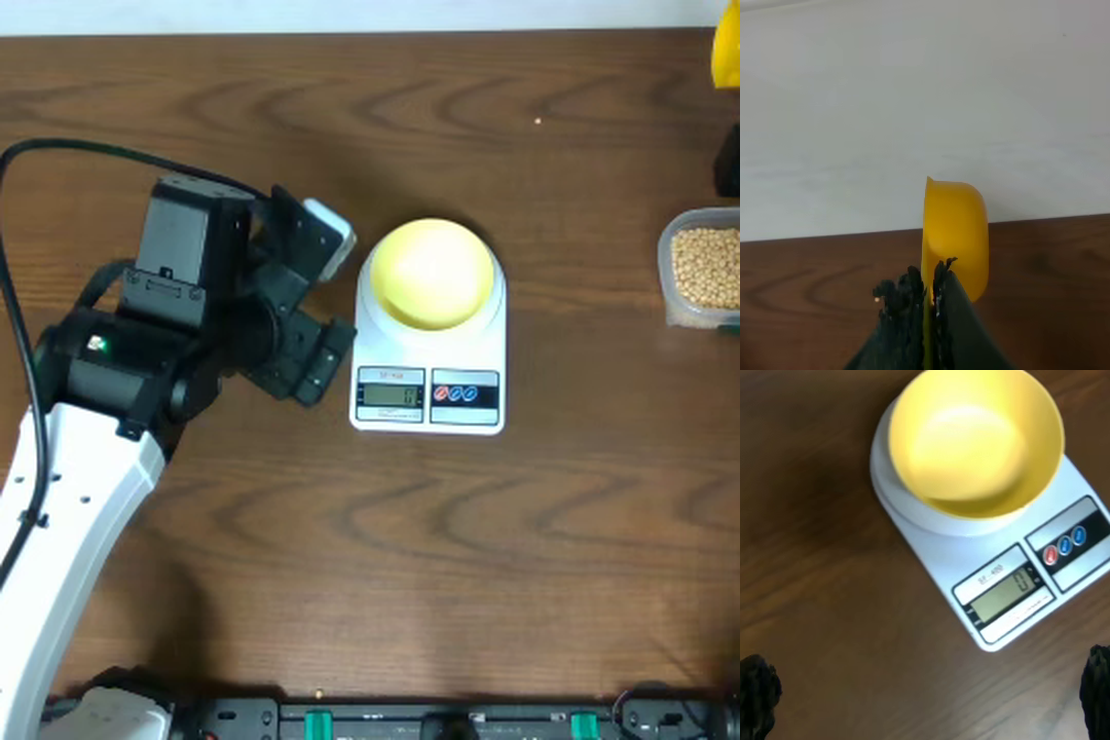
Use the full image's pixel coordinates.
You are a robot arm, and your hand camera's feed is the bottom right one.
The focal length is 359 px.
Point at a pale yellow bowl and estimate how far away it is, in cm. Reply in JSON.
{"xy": [976, 437], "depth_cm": 28.9}
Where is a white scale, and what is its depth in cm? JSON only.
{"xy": [1093, 564], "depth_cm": 29.2}
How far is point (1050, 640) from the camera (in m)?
0.30
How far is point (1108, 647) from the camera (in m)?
0.30
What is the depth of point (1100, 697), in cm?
8.8
